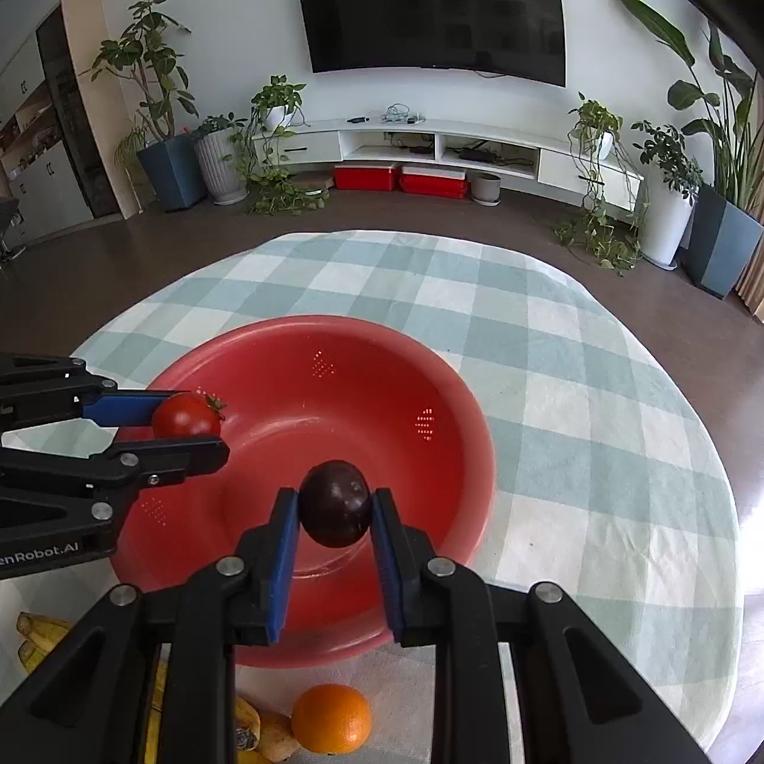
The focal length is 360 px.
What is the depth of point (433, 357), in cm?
19.0
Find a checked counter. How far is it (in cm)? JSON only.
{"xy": [596, 412], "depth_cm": 21.5}
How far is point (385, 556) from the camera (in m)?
0.086
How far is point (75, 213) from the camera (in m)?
2.418
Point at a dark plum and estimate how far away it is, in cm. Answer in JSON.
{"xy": [335, 503], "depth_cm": 10.9}
